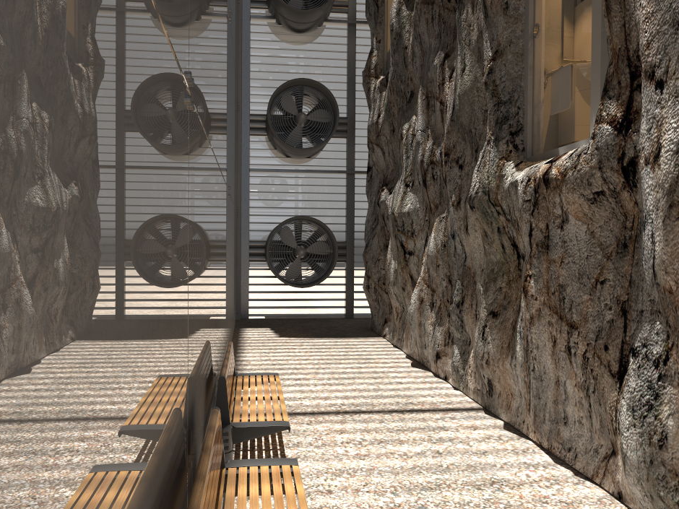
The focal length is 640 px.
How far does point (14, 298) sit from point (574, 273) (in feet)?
15.5

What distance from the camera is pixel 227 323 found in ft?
28.5

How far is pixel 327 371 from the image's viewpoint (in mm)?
8982

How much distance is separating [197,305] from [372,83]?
10.1m

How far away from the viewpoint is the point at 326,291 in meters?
15.7

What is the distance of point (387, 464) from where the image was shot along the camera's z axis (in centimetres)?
515

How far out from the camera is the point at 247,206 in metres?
15.4

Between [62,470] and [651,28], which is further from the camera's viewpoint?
[651,28]

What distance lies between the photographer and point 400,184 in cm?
1062

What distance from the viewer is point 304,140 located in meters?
15.7

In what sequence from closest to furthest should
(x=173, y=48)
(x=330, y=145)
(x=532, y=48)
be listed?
(x=173, y=48) → (x=532, y=48) → (x=330, y=145)

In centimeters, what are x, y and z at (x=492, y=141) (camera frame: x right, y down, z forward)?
(156, -115, 653)

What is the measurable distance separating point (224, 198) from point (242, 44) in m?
8.96

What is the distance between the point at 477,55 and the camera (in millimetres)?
7325

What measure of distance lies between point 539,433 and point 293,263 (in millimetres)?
9608

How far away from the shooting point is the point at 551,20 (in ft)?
20.5

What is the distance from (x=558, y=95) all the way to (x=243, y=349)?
6775mm

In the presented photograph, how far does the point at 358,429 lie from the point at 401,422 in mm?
526

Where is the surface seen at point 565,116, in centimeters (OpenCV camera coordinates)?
(215, -131, 613)

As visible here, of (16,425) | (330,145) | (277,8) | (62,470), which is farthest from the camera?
(330,145)

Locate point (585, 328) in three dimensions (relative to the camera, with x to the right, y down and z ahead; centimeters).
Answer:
(186, 56, 487)

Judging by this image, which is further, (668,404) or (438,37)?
(438,37)

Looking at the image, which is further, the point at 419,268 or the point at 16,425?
the point at 419,268
